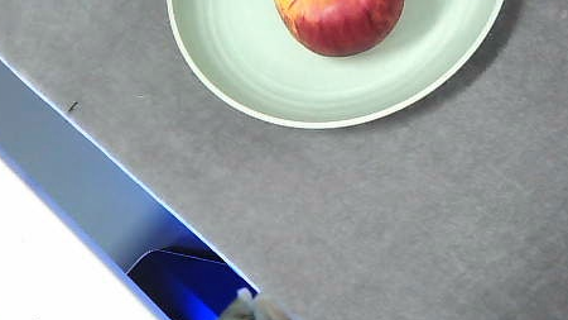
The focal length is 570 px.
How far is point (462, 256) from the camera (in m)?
0.307
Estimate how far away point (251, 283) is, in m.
0.332
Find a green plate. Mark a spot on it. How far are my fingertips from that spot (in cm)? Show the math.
Where the fingertips would meet: at (253, 310), depth ≈ 13.4 cm
Green plate: at (236, 44), depth ≈ 36.3 cm
Ahead = object depth − fingertip depth = 36.3 − 13.4 = 22.9 cm
Right of the fingertips ≈ -1.1 cm
Down from the fingertips ≈ -12.5 cm
Distance = √(ahead² + right² + down²) = √(22.9² + (-1.1)² + (-12.5)²) = 26.1 cm
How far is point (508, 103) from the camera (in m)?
0.319
